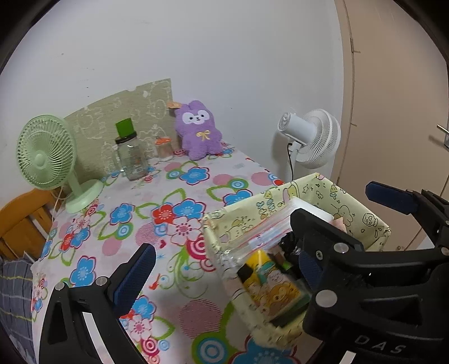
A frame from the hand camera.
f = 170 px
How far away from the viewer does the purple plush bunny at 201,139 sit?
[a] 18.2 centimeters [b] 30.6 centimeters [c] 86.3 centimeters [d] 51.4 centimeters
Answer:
d
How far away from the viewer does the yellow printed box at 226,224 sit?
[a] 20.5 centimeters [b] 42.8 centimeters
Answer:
a
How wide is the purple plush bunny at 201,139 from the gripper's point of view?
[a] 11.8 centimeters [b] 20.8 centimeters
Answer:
a
